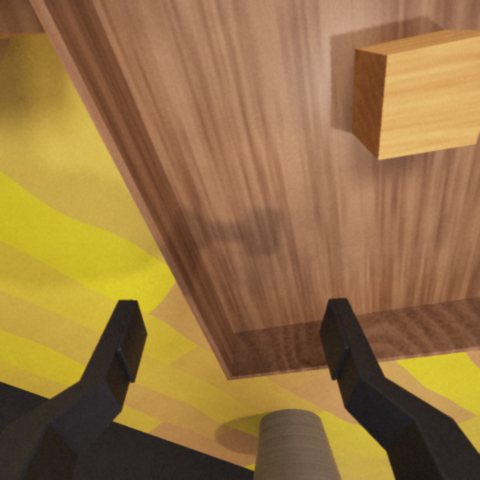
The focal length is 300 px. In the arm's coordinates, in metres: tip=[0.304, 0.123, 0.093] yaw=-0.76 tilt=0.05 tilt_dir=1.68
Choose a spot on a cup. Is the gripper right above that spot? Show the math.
Cup: pixel (294, 447)
Going straight down, the gripper lands at: (237, 227)
Error right in the picture ≈ 0.051 m
Error up in the picture ≈ -0.206 m
Picture right, in the arm's axes = (cos(yaw), sin(yaw)) = (cos(-0.76), sin(-0.76)) = (0.725, -0.689)
Picture up, in the arm's axes = (-sin(yaw), cos(yaw)) = (0.689, 0.725)
Move = error right × picture right + error up × picture up = 0.051 × (0.725, -0.689) + (-0.206) × (0.689, 0.725) = (-0.105, -0.184) m
Goal = tip + move = (0.304, 0.123) + (-0.105, -0.184) = (0.199, -0.061) m
Length of the move = √((-0.105)² + (-0.184)²) = 0.212 m
Lined up (within 0.02 m)? 0.212 ≥ 0.02, so no
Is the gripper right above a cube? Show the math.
Cube: pixel (417, 93)
Going straight down, the gripper lands at: (237, 227)
Error right in the picture ≈ 0.057 m
Error up in the picture ≈ 0.074 m
Picture right, in the arm's axes = (cos(yaw), sin(yaw)) = (cos(-0.76), sin(-0.76)) = (0.725, -0.689)
Picture up, in the arm's axes = (-sin(yaw), cos(yaw)) = (0.689, 0.725)
Move = error right × picture right + error up × picture up = 0.057 × (0.725, -0.689) + 0.074 × (0.689, 0.725) = (0.092, 0.014) m
Goal = tip + move = (0.304, 0.123) + (0.092, 0.014) = (0.396, 0.137) m
Length of the move = √(0.092² + 0.014²) = 0.093 m
Lined up (within 0.02 m)? 0.093 ≥ 0.02, so no
